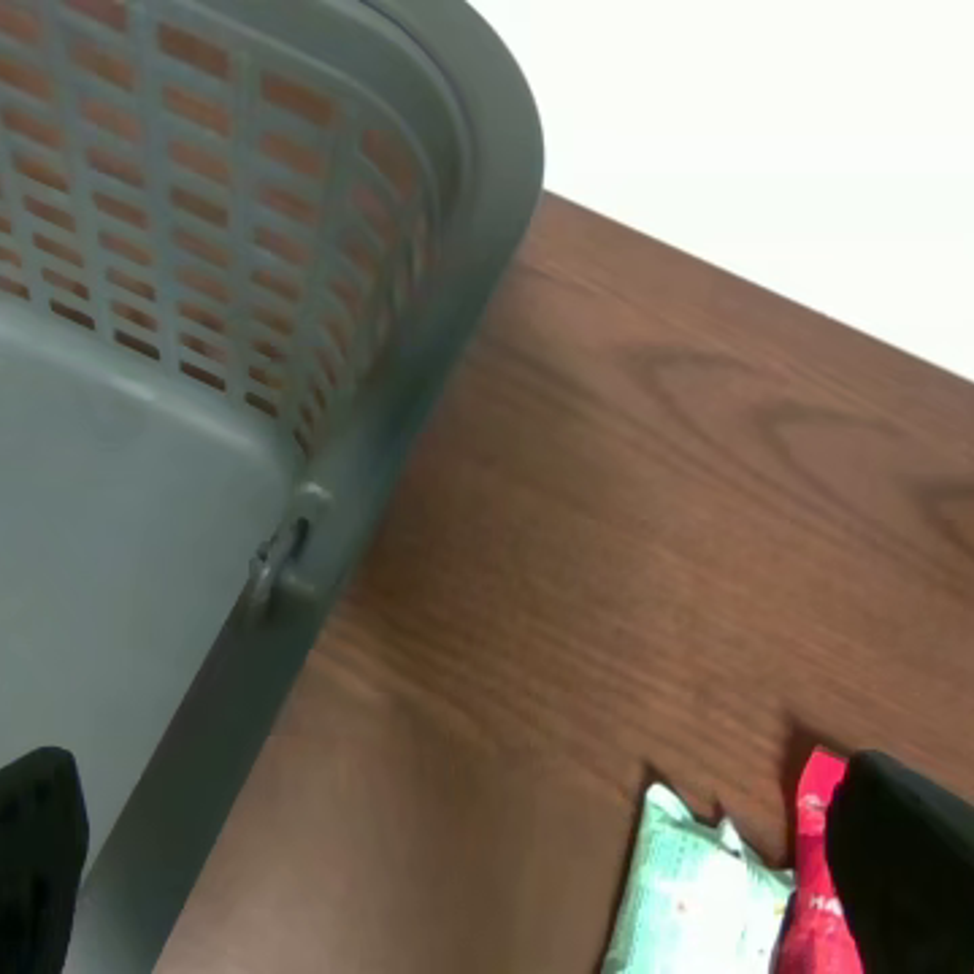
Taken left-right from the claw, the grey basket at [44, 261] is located 19 cm left.
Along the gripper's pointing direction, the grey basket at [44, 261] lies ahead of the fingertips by 35 cm.
